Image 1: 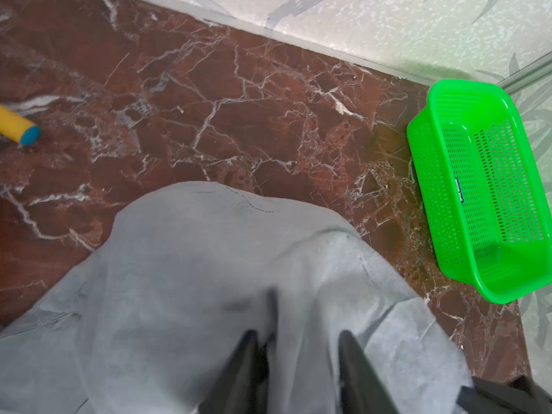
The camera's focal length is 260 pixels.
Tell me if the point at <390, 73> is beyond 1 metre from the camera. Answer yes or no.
no
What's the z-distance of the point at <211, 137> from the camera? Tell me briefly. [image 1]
0.395 metres from the camera.
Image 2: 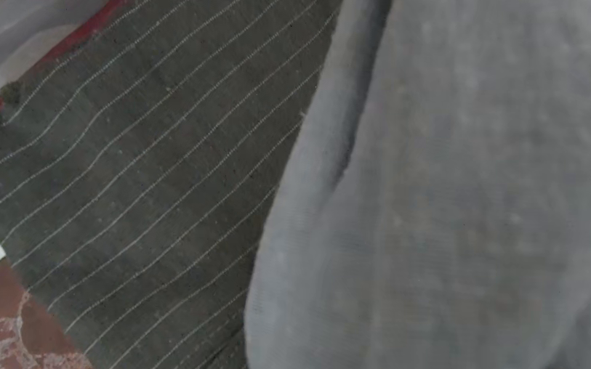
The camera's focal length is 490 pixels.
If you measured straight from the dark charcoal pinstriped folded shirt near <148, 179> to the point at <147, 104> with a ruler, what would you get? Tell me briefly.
Best guess: 0.029 metres.
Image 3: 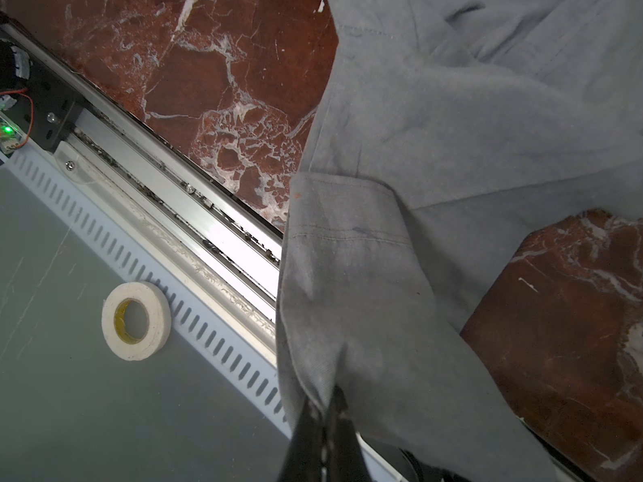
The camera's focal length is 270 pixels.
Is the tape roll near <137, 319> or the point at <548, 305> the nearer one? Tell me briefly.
The point at <548, 305> is nearer the lens.
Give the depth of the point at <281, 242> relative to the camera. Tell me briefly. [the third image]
Estimated at 0.255 metres.
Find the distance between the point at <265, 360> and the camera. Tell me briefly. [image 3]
0.253 metres or so.
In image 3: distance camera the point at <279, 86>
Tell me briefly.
Roughly 0.259 metres.
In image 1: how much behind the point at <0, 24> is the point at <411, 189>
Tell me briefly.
0.157 metres farther.
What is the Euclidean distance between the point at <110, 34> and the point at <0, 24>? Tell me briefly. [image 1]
Best guess: 0.111 metres.
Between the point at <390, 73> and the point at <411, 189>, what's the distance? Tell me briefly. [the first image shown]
About 0.248 metres apart.
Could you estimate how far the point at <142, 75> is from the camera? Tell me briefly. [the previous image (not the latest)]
It's 0.209 metres away.
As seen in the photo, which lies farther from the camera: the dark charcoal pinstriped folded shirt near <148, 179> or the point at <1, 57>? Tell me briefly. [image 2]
That would be the point at <1, 57>.
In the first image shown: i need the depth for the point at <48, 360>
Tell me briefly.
0.271 metres.
